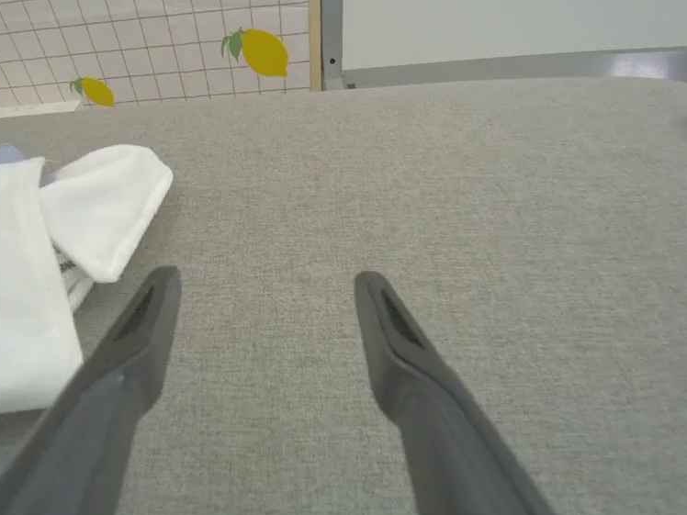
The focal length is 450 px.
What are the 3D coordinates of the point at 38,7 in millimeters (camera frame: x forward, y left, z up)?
(682, 526, 440)

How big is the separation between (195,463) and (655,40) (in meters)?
1.322

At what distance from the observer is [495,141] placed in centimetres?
30.5

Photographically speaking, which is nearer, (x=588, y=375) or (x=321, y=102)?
(x=588, y=375)

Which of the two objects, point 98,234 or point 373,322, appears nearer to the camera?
point 373,322

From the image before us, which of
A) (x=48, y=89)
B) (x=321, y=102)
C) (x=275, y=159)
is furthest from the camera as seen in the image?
(x=48, y=89)

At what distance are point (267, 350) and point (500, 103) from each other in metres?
0.262

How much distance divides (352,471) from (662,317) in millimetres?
151

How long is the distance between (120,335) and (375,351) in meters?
0.050

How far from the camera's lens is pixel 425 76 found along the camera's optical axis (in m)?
1.083

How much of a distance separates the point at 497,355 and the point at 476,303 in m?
0.025

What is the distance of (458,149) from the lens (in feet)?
0.974

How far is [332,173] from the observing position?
274 millimetres

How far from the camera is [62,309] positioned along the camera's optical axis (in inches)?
5.47

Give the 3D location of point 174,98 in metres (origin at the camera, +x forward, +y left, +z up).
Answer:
(0.839, 0.328, 0.315)

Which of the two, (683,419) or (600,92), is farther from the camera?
(600,92)

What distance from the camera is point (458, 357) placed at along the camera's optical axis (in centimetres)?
19.2

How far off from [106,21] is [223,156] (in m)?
0.651

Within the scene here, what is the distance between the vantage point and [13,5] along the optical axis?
26.47 inches

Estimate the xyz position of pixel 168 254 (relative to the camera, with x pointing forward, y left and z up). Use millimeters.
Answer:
(217, 87, 1)

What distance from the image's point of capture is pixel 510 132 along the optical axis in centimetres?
31.4

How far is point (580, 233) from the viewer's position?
0.815 ft

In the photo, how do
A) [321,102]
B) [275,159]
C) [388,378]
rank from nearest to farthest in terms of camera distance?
1. [388,378]
2. [275,159]
3. [321,102]
